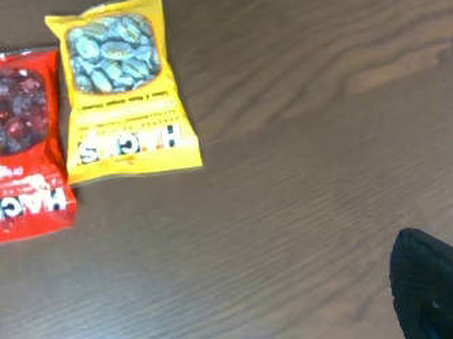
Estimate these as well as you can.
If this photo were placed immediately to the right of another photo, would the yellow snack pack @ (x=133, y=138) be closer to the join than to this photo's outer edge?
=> yes
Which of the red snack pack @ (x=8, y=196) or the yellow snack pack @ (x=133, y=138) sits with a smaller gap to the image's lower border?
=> the red snack pack
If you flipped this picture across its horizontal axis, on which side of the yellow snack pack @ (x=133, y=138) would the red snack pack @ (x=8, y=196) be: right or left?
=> left
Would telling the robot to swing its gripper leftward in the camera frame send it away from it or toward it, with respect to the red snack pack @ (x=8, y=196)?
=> toward it
